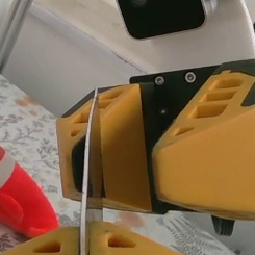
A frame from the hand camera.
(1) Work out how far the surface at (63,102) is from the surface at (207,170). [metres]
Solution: That's roughly 0.834 metres.
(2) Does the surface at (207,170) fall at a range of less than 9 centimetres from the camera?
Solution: Nope.
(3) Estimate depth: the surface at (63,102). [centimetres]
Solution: It's 93.8 centimetres away.
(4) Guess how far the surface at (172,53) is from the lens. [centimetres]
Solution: 20.6 centimetres, roughly.
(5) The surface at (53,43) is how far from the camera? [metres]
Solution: Maybe 0.928 metres.
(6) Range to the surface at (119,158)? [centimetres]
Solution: 17.0 centimetres, roughly.
